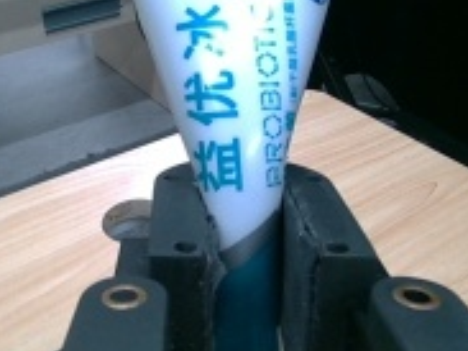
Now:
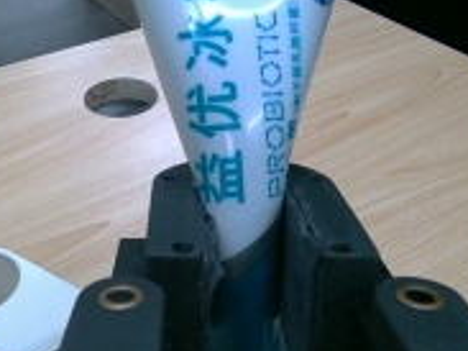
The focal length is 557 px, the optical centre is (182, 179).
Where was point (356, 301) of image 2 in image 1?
on the gripper
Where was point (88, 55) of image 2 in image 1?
[105, 173]
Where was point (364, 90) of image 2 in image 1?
[363, 207]
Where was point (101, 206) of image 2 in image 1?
hidden
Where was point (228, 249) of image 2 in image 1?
moved
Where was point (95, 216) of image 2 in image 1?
out of view
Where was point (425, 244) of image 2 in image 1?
out of view
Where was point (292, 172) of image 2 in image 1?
on the gripper
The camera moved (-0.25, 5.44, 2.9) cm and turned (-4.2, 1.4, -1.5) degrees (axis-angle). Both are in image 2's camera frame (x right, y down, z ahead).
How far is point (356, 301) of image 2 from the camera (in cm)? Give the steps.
Match in image 1: it moves with the camera, so can't triangulate
Depth ≈ 7.8 cm
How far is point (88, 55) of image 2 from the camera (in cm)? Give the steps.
Match in image 1: (105, 173)
Lens distortion: small
With the camera's turn undone = (105, 173) rotated by (4.2, -1.4, 1.5) degrees = (91, 130)
Parallax in y = 130 - 55 = 75 px
Pixels from centre = 130 - 179 = -49 px
Depth = (focal length · move down - pixels from centre · move ahead) / parallax = (557 · 5.44 - (-49) · 2.9) / 75 = (3030.08 - (-142.1)) / 75 = 3172.18 / 75 = 42.3 cm
